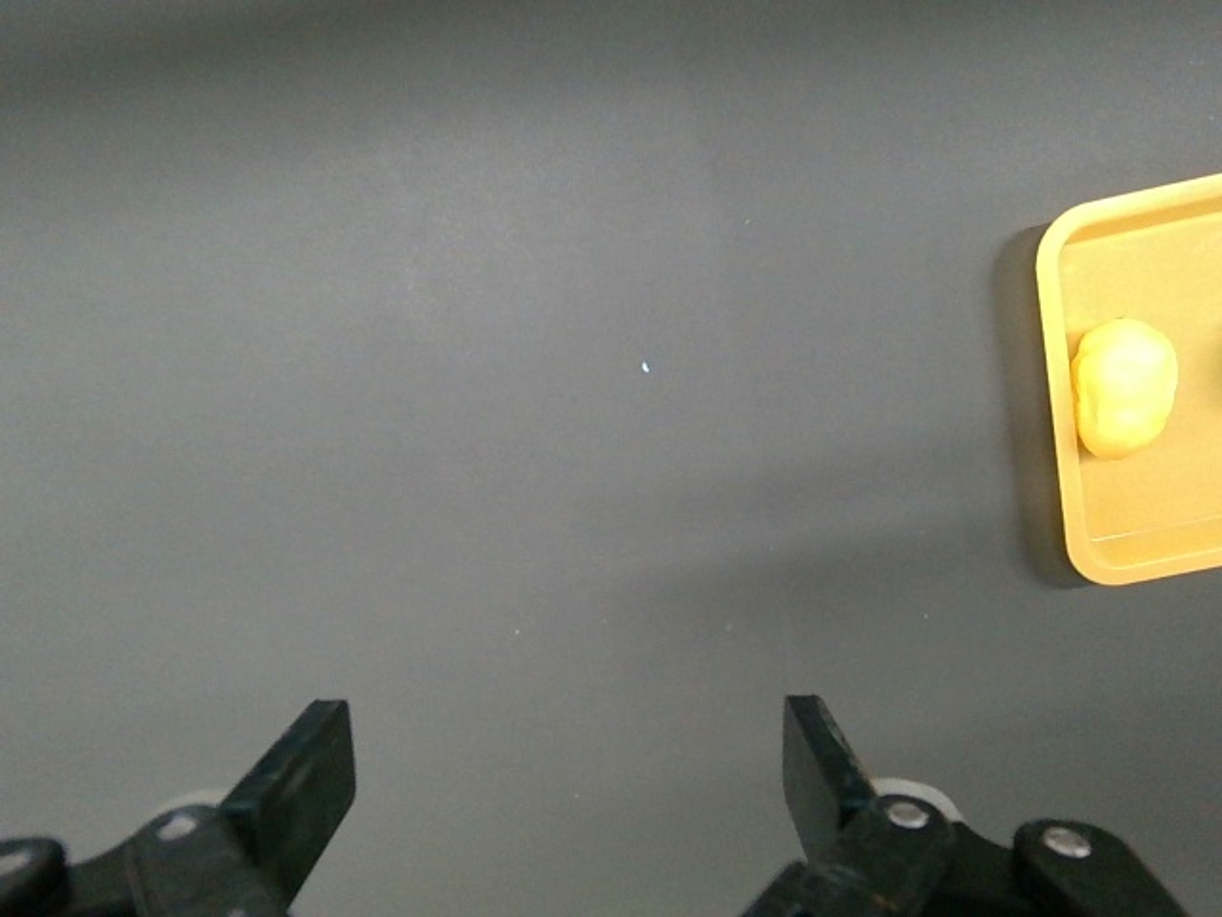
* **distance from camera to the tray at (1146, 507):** 53.5 cm
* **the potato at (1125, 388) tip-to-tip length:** 8.9 cm
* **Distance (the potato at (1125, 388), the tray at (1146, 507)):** 11.6 cm
